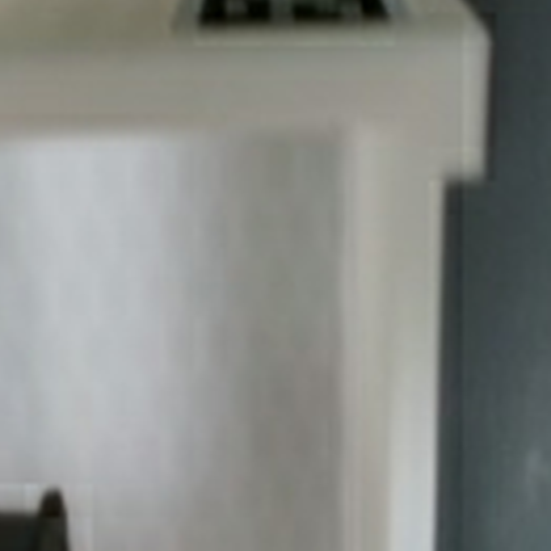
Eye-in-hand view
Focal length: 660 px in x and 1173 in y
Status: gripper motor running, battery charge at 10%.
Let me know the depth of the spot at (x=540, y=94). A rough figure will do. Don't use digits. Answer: one hundred five millimetres
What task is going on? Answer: No task can be made out from this blurry view.
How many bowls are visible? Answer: There are zero bowls visible.
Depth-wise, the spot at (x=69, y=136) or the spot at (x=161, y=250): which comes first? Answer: the spot at (x=69, y=136)
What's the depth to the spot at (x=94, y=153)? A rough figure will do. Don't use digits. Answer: one hundred six millimetres
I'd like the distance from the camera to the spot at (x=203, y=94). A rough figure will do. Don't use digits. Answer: sixty-one millimetres
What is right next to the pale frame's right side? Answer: A dark grey-blue surface.
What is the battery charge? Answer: The battery charge is 10%.
